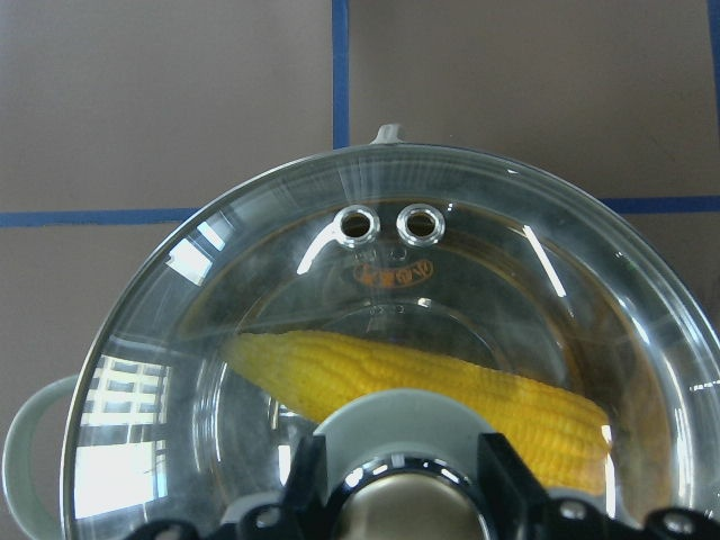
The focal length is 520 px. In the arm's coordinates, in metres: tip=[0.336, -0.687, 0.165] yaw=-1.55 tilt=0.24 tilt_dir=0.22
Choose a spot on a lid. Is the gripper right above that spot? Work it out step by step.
Lid: pixel (448, 269)
Spot straight below the gripper: (402, 461)
Gap right in the image ≈ 0.025 m
Gap up in the image ≈ 0.070 m
Image right, in the arm's axes = (cos(yaw), sin(yaw)) = (cos(-1.55), sin(-1.55)) = (0.021, -1.000)
Image up, in the arm's axes = (-sin(yaw), cos(yaw)) = (1.000, 0.021)
Move = gap right × image right + gap up × image up = 0.025 × (0.021, -1.000) + 0.070 × (1.000, 0.021) = (0.071, -0.024) m
Target = tip + move = (0.336, -0.687) + (0.071, -0.024) = (0.407, -0.711) m
Length of the move = √(0.071² + (-0.024)²) = 0.075 m
Lined up (within 0.02 m)? 0.075 ≥ 0.02, so no
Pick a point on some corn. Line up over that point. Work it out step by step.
Corn: pixel (313, 370)
Spot straight below the gripper: (402, 461)
Gap right in the image ≈ -0.038 m
Gap up in the image ≈ 0.024 m
Image right, in the arm's axes = (cos(yaw), sin(yaw)) = (cos(-1.55), sin(-1.55)) = (0.021, -1.000)
Image up, in the arm's axes = (-sin(yaw), cos(yaw)) = (1.000, 0.021)
Move = gap right × image right + gap up × image up = -0.038 × (0.021, -1.000) + 0.024 × (1.000, 0.021) = (0.023, 0.039) m
Target = tip + move = (0.336, -0.687) + (0.023, 0.039) = (0.359, -0.648) m
Length of the move = √(0.023² + 0.039²) = 0.045 m
Lined up to begin with (within 0.02 m)? 0.045 ≥ 0.02, so no
